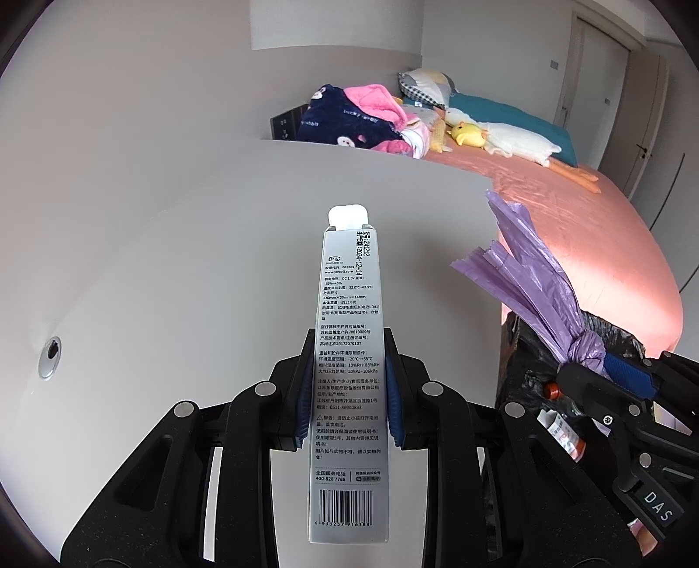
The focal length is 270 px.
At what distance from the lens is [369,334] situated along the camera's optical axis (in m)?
0.102

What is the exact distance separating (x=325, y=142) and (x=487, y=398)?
61.1 centimetres

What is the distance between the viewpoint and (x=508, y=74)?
180.3cm

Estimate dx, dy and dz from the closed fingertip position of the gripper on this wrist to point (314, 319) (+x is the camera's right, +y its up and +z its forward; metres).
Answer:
(-0.031, 0.000, 0.097)

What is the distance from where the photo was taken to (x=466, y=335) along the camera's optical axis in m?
0.218

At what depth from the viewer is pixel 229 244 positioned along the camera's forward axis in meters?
0.292

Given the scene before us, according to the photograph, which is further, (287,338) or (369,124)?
(369,124)

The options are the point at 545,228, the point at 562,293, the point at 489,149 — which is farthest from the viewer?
the point at 489,149

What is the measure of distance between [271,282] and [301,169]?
0.243m

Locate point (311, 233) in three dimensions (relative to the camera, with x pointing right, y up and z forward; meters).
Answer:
(-0.045, 0.052, 0.303)

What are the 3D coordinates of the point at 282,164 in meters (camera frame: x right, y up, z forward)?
(-0.119, 0.197, 0.429)

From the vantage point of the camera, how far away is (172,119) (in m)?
0.304

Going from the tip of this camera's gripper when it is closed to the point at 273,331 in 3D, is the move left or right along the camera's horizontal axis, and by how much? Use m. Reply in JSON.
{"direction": "left", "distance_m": 0.065}

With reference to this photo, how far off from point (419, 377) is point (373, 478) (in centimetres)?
3.8

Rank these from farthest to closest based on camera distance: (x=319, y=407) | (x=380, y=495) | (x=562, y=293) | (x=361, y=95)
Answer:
1. (x=361, y=95)
2. (x=562, y=293)
3. (x=319, y=407)
4. (x=380, y=495)

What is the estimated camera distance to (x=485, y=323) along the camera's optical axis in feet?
0.740

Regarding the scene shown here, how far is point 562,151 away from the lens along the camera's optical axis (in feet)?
4.058

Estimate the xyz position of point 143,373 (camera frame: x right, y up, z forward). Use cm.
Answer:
(-18.6, -8.6, 17.9)

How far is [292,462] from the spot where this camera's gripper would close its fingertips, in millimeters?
100

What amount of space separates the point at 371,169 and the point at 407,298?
25.9 centimetres

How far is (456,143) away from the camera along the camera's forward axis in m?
1.284

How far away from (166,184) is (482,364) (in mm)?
494

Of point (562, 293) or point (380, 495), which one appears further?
point (562, 293)

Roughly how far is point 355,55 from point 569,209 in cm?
115.6

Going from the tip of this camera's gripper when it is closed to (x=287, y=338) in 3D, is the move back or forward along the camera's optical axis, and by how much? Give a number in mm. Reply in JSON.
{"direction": "forward", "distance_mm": 84}

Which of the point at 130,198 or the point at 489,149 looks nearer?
the point at 130,198

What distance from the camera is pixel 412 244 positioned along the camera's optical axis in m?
0.292
